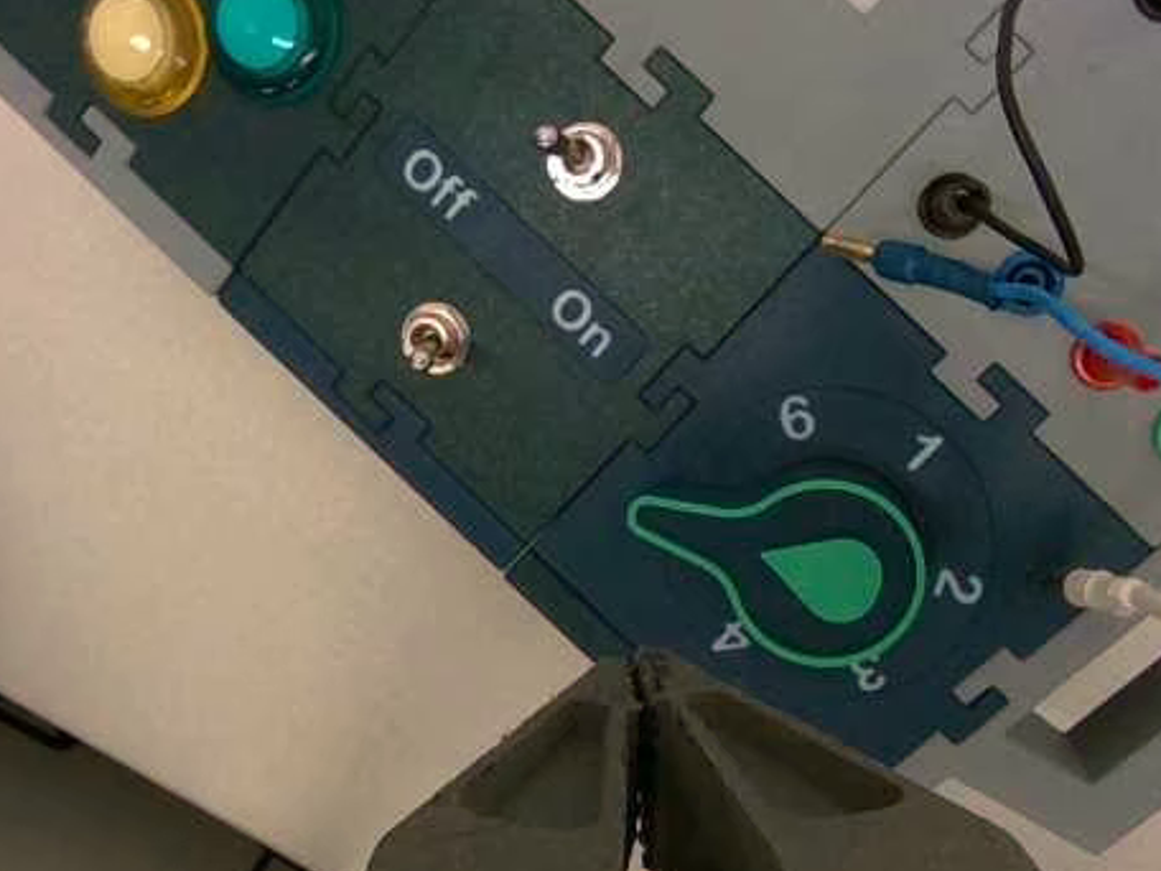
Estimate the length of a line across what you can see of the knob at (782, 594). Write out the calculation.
Actual size ≈ 3.9 cm
Edges: (772, 490), (789, 660)
Apparent size = √((789 − 772)² + (660 − 490)²) = 171 px
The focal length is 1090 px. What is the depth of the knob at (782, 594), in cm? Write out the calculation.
Depth = focal length × actual size ÷ apparent size = 1090 × 3.9 ÷ 171 = 24.9 cm
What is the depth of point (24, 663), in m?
0.425
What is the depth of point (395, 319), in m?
0.266
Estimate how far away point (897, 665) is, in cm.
25.7
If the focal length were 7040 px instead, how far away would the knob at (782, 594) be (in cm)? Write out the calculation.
Depth = focal length × actual size ÷ apparent size = 7040 × 3.9 ÷ 171 = 160.6 cm
